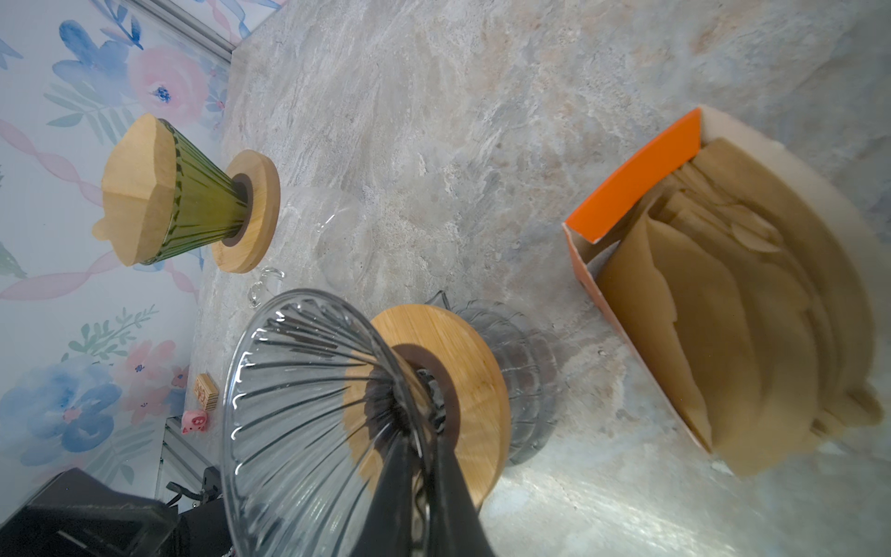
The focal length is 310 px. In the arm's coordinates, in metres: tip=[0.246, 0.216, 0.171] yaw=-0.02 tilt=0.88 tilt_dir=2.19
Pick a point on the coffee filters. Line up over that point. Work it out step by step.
Coffee filters: at (732, 309)
Where the gripper would land: (487, 423)
Gap right in the picture ~ 0.088 m
Gap up in the picture ~ 0.043 m
Picture right, in the arm's axes = (cos(yaw), sin(yaw)) = (cos(-0.02), sin(-0.02)) = (1.000, -0.020)
Picture up, in the arm's axes = (-sin(yaw), cos(yaw)) = (0.020, 1.000)
Move = gap right * picture right + gap up * picture up = 0.088 * (1.000, -0.020) + 0.043 * (0.020, 1.000) = (0.089, 0.041) m
Goal = tip + move = (0.246, 0.216) + (0.089, 0.041) = (0.335, 0.257) m
Length of the move = sqrt(0.089**2 + 0.041**2) = 0.098 m
Lined up to begin with (within 0.02 m)? 0.098 >= 0.02, so no
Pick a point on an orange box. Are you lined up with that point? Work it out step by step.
Orange box: at (631, 184)
Where the gripper would land: (487, 423)
Gap right in the picture ~ 0.062 m
Gap up in the picture ~ 0.084 m
Picture right, in the arm's axes = (cos(yaw), sin(yaw)) = (cos(-0.02), sin(-0.02)) = (1.000, -0.020)
Picture up, in the arm's axes = (-sin(yaw), cos(yaw)) = (0.020, 1.000)
Move = gap right * picture right + gap up * picture up = 0.062 * (1.000, -0.020) + 0.084 * (0.020, 1.000) = (0.064, 0.083) m
Goal = tip + move = (0.246, 0.216) + (0.064, 0.083) = (0.310, 0.299) m
Length of the move = sqrt(0.064**2 + 0.083**2) = 0.105 m
Lined up (within 0.02 m)? 0.105 >= 0.02, so no
